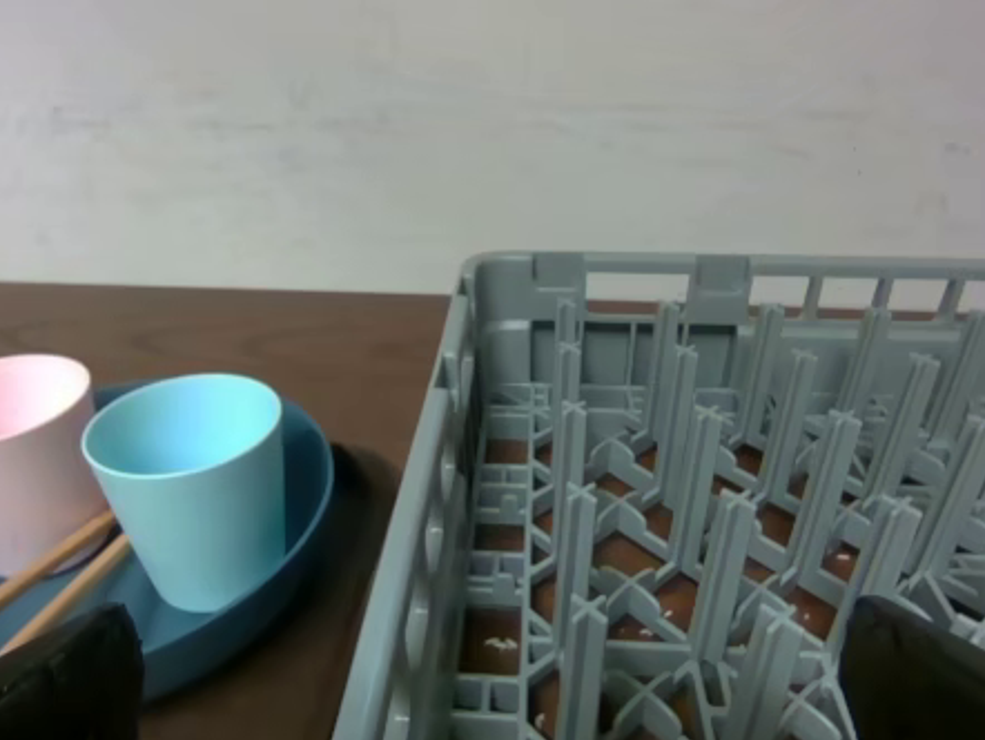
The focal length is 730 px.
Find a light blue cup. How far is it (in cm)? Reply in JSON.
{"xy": [181, 444], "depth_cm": 31.6}
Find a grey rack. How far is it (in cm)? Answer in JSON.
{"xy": [647, 600], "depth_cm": 29.6}
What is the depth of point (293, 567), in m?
0.287
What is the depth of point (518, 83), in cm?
53.1
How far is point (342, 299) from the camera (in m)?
0.611
